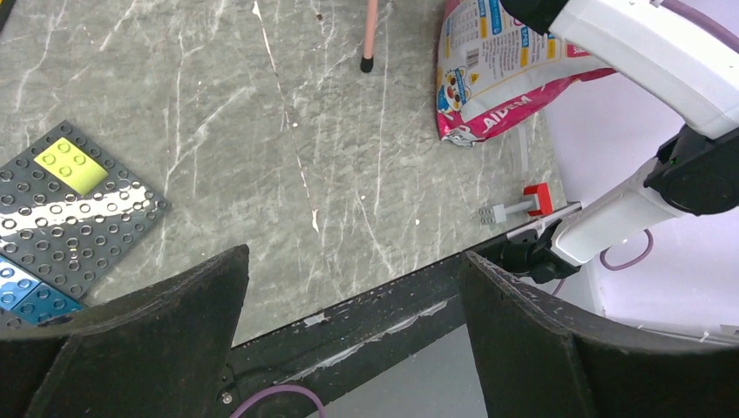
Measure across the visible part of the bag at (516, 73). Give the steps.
Physical size ≈ 25.9 cm
Endpoints: (437, 73), (612, 73)
Apparent size = 612 − 437 = 175 px
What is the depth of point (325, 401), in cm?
49.7
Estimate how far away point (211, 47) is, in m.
0.471
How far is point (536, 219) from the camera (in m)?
0.765
